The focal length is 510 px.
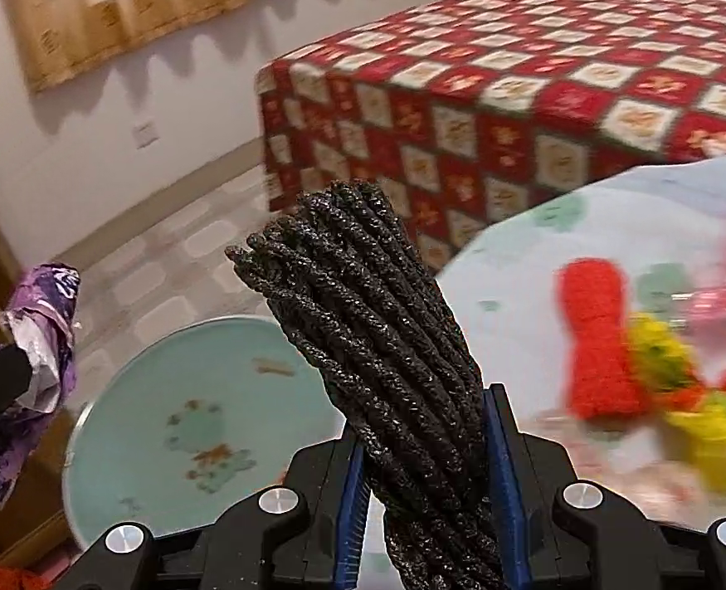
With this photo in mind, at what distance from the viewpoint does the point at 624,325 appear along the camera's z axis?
26.0 cm

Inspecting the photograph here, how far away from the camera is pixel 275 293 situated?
0.348ft

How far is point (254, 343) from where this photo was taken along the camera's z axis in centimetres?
40.1

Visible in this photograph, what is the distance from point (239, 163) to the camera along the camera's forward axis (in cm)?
208.7

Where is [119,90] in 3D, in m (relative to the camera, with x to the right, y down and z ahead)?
(-0.928, -0.742, 1.648)

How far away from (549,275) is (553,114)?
34.6 centimetres

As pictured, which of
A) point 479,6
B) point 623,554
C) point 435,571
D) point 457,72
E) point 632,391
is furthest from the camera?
point 479,6

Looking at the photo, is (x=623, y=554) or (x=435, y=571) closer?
(x=623, y=554)

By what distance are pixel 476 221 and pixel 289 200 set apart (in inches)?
26.94

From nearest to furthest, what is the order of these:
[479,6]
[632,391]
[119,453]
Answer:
1. [632,391]
2. [119,453]
3. [479,6]

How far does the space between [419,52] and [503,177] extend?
1.079ft

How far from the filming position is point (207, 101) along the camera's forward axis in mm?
1896

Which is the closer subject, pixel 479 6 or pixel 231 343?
pixel 231 343

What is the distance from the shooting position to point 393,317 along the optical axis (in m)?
0.108

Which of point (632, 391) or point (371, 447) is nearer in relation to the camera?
point (371, 447)

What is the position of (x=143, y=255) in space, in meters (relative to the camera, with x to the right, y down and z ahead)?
(-0.817, -0.137, 1.782)

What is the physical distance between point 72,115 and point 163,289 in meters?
0.752

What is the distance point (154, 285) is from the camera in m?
1.609

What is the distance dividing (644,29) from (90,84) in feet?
5.732

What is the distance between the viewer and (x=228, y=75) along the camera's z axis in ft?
6.229

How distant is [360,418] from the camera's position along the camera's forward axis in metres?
0.103

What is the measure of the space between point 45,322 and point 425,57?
808mm

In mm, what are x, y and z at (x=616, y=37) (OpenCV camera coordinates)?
(445, -465, 757)
